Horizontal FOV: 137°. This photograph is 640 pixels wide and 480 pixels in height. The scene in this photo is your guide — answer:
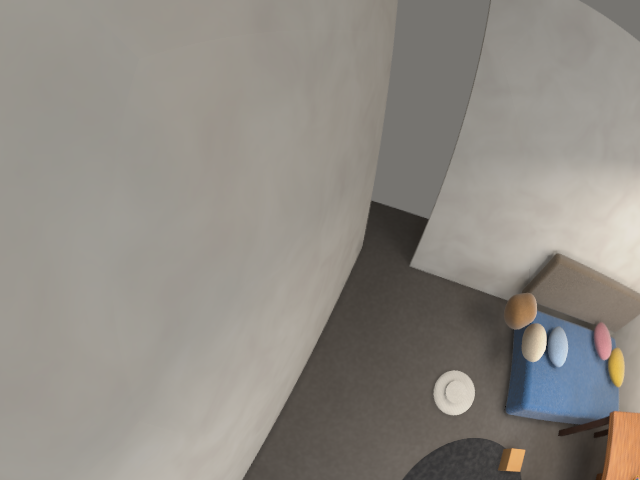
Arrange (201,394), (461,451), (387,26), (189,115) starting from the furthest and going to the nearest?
(461,451)
(387,26)
(201,394)
(189,115)

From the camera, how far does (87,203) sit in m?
0.252

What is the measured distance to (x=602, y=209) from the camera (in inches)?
53.00

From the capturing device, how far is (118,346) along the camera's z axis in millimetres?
351

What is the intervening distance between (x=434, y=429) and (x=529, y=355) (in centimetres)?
103.1

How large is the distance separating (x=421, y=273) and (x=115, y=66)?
3.057 m

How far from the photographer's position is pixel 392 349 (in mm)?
2299

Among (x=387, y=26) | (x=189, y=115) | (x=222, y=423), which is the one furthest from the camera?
(x=387, y=26)

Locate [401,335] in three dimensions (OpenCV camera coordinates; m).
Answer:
(0.786, 0.921, 2.389)

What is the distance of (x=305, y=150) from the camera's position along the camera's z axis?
32.79 inches

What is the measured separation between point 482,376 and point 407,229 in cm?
199.4

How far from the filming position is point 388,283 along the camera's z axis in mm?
2783

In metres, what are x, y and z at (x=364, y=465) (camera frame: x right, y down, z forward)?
(0.359, 1.822, 1.602)

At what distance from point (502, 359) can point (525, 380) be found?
1.465 feet

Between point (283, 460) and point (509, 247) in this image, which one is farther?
point (509, 247)

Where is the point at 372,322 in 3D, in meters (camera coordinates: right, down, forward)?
(0.511, 0.803, 2.489)

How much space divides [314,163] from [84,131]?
2.580 ft

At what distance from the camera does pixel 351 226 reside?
2037mm

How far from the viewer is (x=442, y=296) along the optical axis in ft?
8.728

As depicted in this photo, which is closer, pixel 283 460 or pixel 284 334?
pixel 284 334

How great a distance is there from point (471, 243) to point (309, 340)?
1.758 m

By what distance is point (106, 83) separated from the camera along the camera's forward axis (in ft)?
0.701
